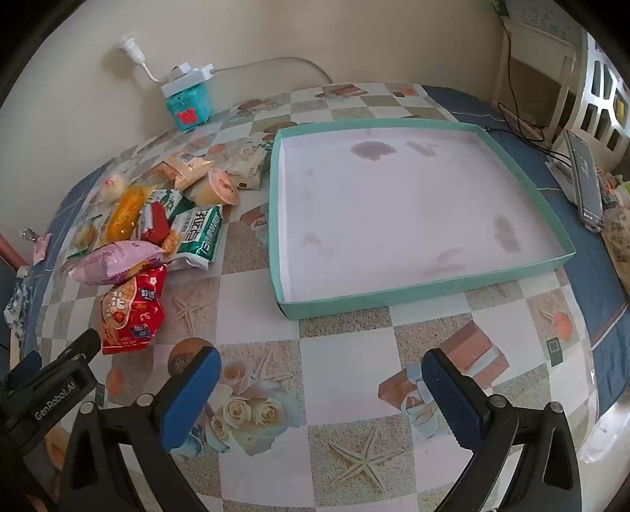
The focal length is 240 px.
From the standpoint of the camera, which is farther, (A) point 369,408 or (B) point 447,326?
(B) point 447,326

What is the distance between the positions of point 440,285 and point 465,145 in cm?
25.8

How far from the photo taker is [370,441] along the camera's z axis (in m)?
0.126

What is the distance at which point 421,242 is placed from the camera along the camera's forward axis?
194 mm

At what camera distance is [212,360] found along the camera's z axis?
0.093 meters

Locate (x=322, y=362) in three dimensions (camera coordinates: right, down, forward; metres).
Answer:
(0.002, 0.057, 0.158)

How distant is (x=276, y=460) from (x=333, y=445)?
0.040 metres

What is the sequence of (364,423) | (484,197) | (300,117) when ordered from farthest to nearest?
(300,117)
(484,197)
(364,423)

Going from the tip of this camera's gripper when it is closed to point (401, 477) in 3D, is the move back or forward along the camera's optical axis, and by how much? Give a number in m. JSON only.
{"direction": "back", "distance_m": 0.020}

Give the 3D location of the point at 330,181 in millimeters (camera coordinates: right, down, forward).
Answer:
(12, -101, 240)

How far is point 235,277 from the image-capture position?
0.652ft

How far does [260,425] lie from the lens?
0.138 metres

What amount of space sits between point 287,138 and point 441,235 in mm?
217

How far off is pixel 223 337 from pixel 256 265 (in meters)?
0.067

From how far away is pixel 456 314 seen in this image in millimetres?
163

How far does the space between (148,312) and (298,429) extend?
14.7 centimetres

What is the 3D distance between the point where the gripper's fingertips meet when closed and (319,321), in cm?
4.4

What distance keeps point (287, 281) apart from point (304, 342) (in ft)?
0.166

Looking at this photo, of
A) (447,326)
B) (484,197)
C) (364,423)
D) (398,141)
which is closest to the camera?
(364,423)

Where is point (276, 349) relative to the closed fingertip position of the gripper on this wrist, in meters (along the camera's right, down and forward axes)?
(-0.032, 0.014, 0.036)

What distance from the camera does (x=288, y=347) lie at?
16.5cm

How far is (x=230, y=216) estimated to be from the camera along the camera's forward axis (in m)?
0.236

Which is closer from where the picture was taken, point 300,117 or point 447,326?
point 447,326

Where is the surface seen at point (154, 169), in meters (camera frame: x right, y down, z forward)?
(-0.293, -0.193, 0.327)

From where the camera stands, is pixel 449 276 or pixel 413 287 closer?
pixel 413 287

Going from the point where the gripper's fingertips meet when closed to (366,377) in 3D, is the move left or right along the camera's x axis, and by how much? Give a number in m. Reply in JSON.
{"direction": "right", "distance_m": 0.030}

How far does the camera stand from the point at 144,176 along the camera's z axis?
0.325 m
